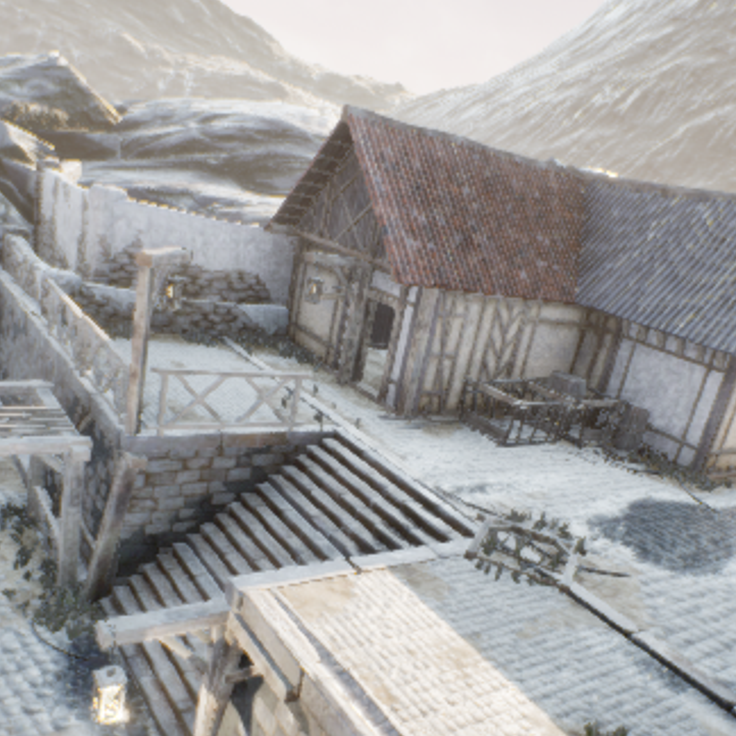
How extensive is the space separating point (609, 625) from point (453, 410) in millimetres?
8084

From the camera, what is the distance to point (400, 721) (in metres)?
6.72

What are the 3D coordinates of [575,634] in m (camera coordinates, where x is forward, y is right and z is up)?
(8.78, 2.63, -3.39)

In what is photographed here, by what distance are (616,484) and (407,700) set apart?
8835mm

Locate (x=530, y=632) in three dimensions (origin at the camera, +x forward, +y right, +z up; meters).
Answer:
(8.64, 2.02, -3.30)

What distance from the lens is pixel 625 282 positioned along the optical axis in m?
17.2

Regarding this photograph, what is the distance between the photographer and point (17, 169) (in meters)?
24.7

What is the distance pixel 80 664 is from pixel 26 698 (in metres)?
1.01

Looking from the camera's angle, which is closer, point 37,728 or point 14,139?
point 37,728

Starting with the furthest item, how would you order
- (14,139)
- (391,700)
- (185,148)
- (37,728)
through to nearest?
(185,148)
(14,139)
(37,728)
(391,700)

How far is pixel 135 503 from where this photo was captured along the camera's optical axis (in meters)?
12.6

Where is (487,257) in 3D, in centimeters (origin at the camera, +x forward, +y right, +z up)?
(1659, 271, 240)

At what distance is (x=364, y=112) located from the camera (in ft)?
54.0

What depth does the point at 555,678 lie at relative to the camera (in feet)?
25.7

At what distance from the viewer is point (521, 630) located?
28.4 ft

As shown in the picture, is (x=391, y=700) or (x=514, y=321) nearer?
(x=391, y=700)

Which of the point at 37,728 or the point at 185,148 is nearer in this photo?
the point at 37,728

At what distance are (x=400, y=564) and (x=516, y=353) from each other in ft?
28.7

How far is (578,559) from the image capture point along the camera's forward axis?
10791mm

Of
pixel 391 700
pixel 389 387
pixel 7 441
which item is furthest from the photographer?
pixel 389 387

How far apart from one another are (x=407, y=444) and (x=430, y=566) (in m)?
4.78

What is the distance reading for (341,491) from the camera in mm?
12899

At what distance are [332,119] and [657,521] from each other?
95.1ft
